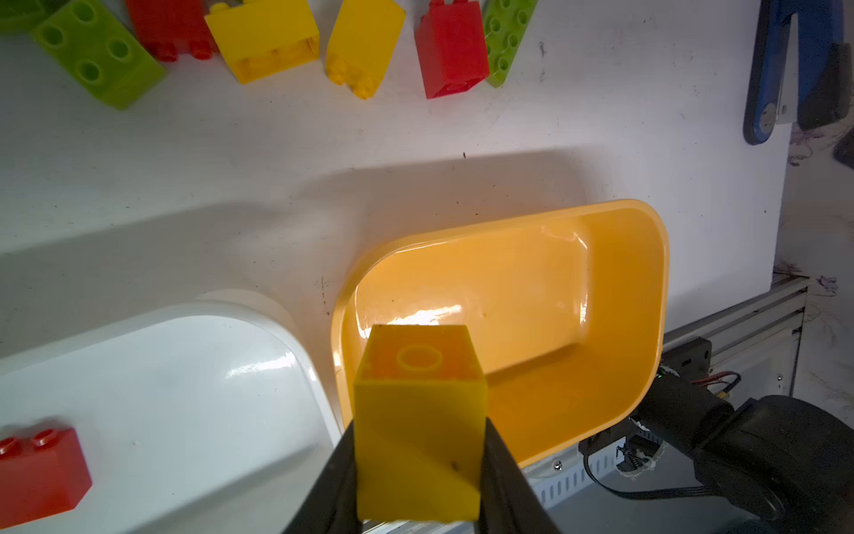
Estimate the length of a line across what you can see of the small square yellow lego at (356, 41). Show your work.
Physical size ≈ 3.2 cm
Edges: (332, 33), (392, 54)
Size in pixels = √((392 - 332)² + (54 - 33)²) = 64 px
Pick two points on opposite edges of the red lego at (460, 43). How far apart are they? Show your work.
Physical size ≈ 4.2 cm
Edges: (417, 51), (484, 40)
Size in pixels = √((484 - 417)² + (51 - 40)²) = 68 px
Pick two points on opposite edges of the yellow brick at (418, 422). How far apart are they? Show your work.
Physical size ≈ 3.1 cm
Edges: (353, 422), (484, 424)
Size in pixels = √((484 - 353)² + (424 - 422)²) = 131 px
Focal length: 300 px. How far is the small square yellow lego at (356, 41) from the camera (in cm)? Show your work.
Distance from the camera = focal length · physical size / size in pixels = 300 · 3.2 / 64 = 15.0 cm
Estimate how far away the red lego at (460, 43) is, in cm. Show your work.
Distance from the camera = focal length · physical size / size in pixels = 300 · 4.2 / 68 = 18.5 cm
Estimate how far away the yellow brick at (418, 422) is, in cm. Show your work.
Distance from the camera = focal length · physical size / size in pixels = 300 · 3.1 / 131 = 7.1 cm
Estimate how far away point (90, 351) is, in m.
0.17
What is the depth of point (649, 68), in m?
0.27
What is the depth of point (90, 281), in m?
0.17
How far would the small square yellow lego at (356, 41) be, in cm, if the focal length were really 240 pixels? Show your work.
Distance from the camera = focal length · physical size / size in pixels = 240 · 3.2 / 64 = 12.0 cm
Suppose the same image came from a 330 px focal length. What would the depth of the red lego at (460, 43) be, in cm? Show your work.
Distance from the camera = focal length · physical size / size in pixels = 330 · 4.2 / 68 = 20.4 cm
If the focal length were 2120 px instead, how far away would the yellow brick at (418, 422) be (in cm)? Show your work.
Distance from the camera = focal length · physical size / size in pixels = 2120 · 3.1 / 131 = 50.2 cm
